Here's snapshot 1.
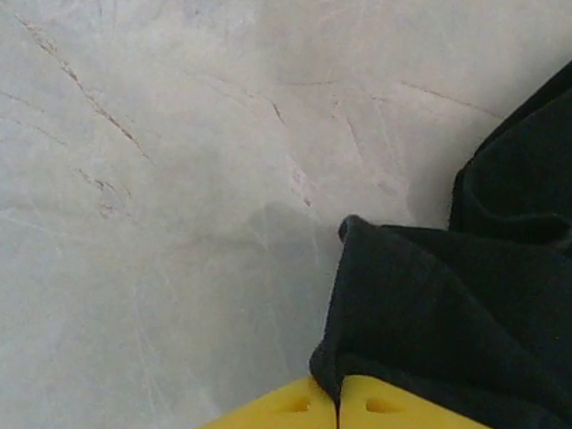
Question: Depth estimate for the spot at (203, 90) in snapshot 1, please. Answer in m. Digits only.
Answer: 0.155

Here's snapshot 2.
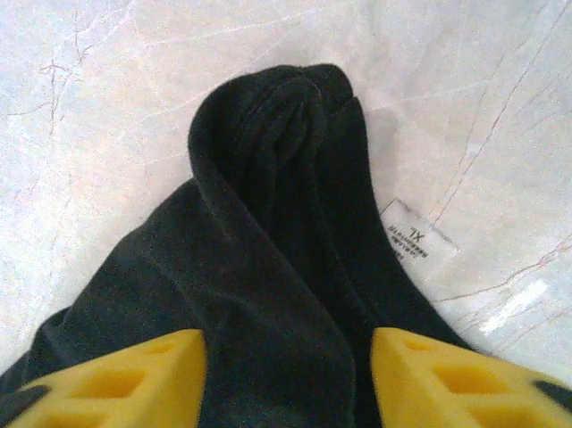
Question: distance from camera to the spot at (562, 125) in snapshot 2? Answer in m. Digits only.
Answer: 0.115

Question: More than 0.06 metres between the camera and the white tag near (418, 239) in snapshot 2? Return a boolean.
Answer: true

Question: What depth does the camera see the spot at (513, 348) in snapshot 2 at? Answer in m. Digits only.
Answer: 0.132

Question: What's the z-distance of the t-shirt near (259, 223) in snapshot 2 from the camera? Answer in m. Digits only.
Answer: 0.125

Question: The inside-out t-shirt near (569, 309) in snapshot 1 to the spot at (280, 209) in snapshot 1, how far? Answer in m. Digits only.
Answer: 0.098

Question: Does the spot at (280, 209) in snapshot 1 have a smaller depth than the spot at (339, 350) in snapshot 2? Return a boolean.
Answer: false

